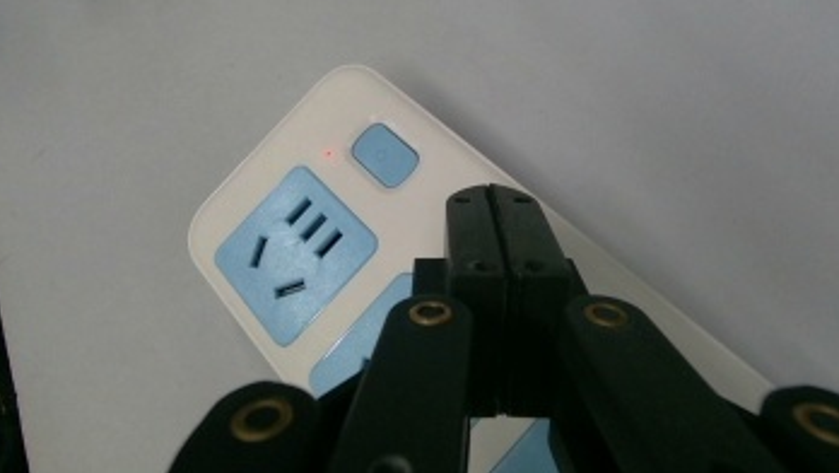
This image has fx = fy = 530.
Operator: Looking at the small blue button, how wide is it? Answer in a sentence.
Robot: I'd say 1.1 centimetres.
